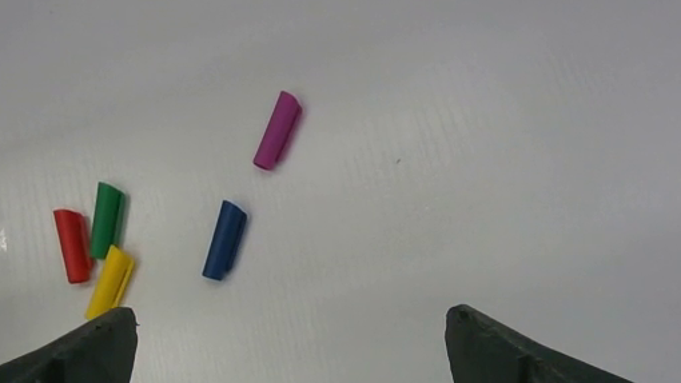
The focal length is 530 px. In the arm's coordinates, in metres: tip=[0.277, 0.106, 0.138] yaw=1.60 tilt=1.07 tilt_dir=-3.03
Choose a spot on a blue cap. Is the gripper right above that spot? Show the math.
Blue cap: pixel (233, 218)
Going straight down, the gripper lands at: (329, 332)
Gap right in the picture ≈ -0.048 m
Gap up in the picture ≈ 0.059 m
Picture right, in the arm's axes = (cos(yaw), sin(yaw)) = (cos(1.60), sin(1.60)) = (-0.029, 1.000)
Picture up, in the arm's axes = (-sin(yaw), cos(yaw)) = (-1.000, -0.029)
Move = gap right · picture right + gap up · picture up = -0.048 · (-0.029, 1.000) + 0.059 · (-1.000, -0.029) = (-0.058, -0.050) m
New position = tip + move = (0.277, 0.106) + (-0.058, -0.050) = (0.219, 0.056) m
Length of the move = √((-0.058)² + (-0.050)²) = 0.077 m
Lined up (within 0.02 m)? 0.077 ≥ 0.02, so no
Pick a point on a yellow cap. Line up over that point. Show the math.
Yellow cap: pixel (119, 264)
Going straight down, the gripper lands at: (329, 332)
Gap right in the picture ≈ -0.111 m
Gap up in the picture ≈ 0.036 m
Picture right, in the arm's axes = (cos(yaw), sin(yaw)) = (cos(1.60), sin(1.60)) = (-0.029, 1.000)
Picture up, in the arm's axes = (-sin(yaw), cos(yaw)) = (-1.000, -0.029)
Move = gap right · picture right + gap up · picture up = -0.111 · (-0.029, 1.000) + 0.036 · (-1.000, -0.029) = (-0.033, -0.112) m
New position = tip + move = (0.277, 0.106) + (-0.033, -0.112) = (0.244, -0.006) m
Length of the move = √((-0.033)² + (-0.112)²) = 0.117 m
Lined up before moving (within 0.02 m)? 0.117 ≥ 0.02, so no
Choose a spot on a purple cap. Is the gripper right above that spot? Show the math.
Purple cap: pixel (286, 114)
Going straight down, the gripper lands at: (329, 332)
Gap right in the picture ≈ -0.019 m
Gap up in the picture ≈ 0.115 m
Picture right, in the arm's axes = (cos(yaw), sin(yaw)) = (cos(1.60), sin(1.60)) = (-0.029, 1.000)
Picture up, in the arm's axes = (-sin(yaw), cos(yaw)) = (-1.000, -0.029)
Move = gap right · picture right + gap up · picture up = -0.019 · (-0.029, 1.000) + 0.115 · (-1.000, -0.029) = (-0.114, -0.022) m
New position = tip + move = (0.277, 0.106) + (-0.114, -0.022) = (0.163, 0.084) m
Length of the move = √((-0.114)² + (-0.022)²) = 0.116 m
Lined up (within 0.02 m)? 0.116 ≥ 0.02, so no
